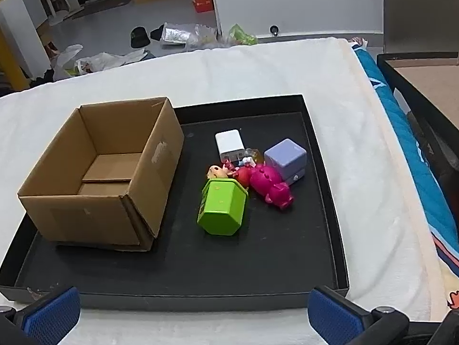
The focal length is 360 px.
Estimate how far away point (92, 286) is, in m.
0.410
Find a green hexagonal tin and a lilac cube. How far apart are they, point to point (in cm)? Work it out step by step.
Green hexagonal tin: at (222, 205), depth ≈ 39.3 cm
Lilac cube: at (285, 155), depth ≈ 43.2 cm
Gap in the image plane ≈ 10.4 cm
Depth gap = 43.2 - 39.3 = 3.9 cm
Straight-line distance = sqrt(gap in the image plane^2 + depth gap^2) = sqrt(10.4^2 + 3.9^2) = 11.1 cm
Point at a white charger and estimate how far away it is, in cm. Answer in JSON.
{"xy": [229, 145], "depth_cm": 50.5}
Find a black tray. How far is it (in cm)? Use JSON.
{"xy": [183, 274], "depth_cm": 40.1}
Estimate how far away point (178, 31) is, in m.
1.743
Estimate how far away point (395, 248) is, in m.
0.351
